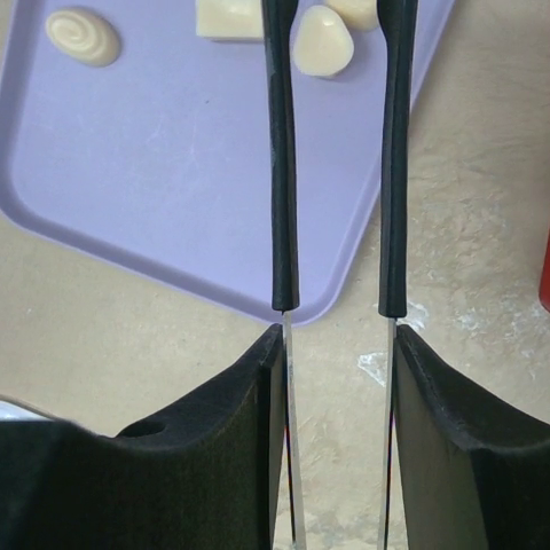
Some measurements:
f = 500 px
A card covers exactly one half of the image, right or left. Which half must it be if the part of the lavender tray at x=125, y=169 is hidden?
Left.
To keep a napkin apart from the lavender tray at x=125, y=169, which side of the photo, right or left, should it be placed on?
Right.
